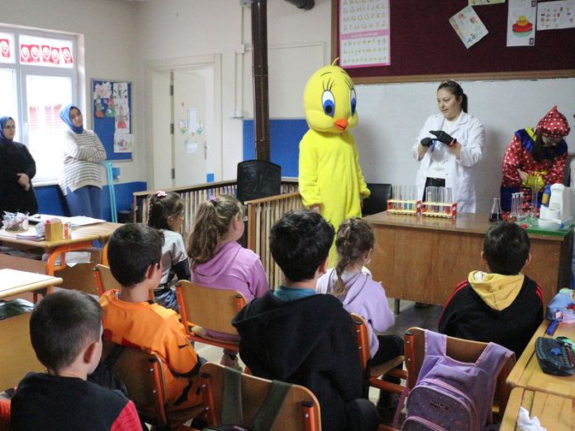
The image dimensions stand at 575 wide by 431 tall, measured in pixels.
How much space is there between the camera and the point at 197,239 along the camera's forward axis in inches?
100

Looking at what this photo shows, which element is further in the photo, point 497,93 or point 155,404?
point 497,93

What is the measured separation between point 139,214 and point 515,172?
2.63 m

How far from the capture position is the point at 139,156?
7.08 metres

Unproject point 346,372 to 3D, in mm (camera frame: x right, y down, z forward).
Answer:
(153, 411, 1561)

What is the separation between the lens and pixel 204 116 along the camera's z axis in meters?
6.78

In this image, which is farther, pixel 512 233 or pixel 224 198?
pixel 224 198

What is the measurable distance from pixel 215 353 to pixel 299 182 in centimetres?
158

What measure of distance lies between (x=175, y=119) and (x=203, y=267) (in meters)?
4.78

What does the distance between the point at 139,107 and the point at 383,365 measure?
5572mm

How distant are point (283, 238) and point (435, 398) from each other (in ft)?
2.00

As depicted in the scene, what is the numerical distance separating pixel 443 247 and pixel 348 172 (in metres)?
1.16

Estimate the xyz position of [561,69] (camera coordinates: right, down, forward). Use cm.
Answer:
(210, -112, 466)

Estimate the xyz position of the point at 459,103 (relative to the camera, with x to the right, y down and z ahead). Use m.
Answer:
(1.23, -0.80, 4.30)

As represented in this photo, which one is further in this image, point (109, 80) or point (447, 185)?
point (109, 80)

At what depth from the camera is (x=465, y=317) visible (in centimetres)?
203

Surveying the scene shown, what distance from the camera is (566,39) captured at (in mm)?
4620

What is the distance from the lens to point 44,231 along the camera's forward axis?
3.53m

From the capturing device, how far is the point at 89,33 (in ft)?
20.7

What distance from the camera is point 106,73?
21.6 ft

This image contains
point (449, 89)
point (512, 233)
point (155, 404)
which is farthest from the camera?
point (449, 89)

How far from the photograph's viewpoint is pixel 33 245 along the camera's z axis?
3446 millimetres

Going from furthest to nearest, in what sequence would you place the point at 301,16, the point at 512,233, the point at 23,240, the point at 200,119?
the point at 200,119 > the point at 301,16 > the point at 23,240 > the point at 512,233
